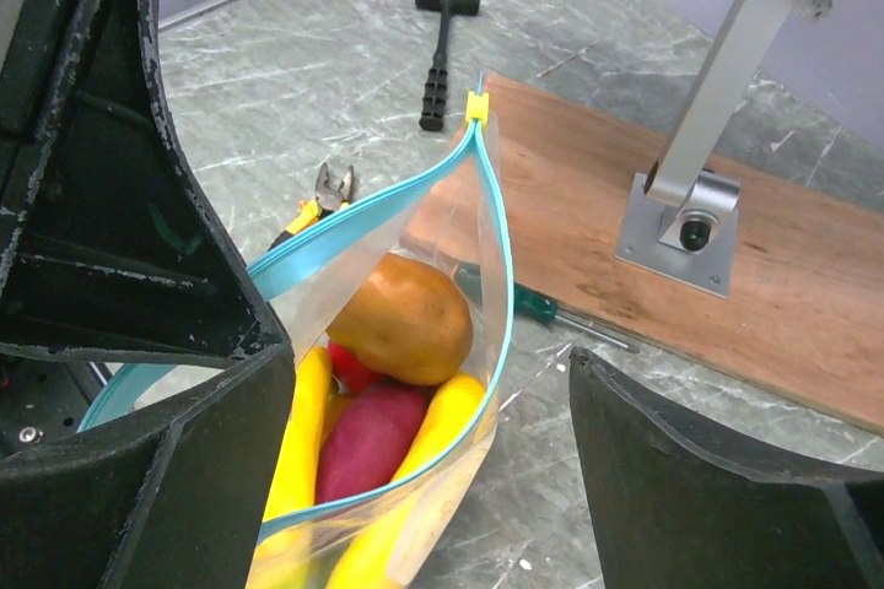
<question>The green-handled screwdriver, left of the hand or right of it?</question>
<answer>right</answer>
<question>fingertips to the green-handled screwdriver, forward component along the approach axis only? I need it in cm. Digits only.</question>
<answer>17.8</answer>
